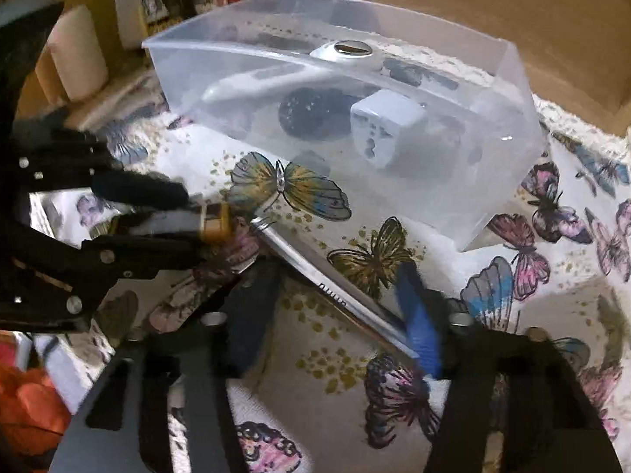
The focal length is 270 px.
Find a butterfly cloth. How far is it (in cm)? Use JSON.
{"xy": [327, 405], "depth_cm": 8.6}
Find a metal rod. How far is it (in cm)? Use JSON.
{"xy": [370, 317], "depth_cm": 10.2}
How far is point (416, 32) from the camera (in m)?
0.20
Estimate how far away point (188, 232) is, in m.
0.12
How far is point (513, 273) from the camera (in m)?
0.12
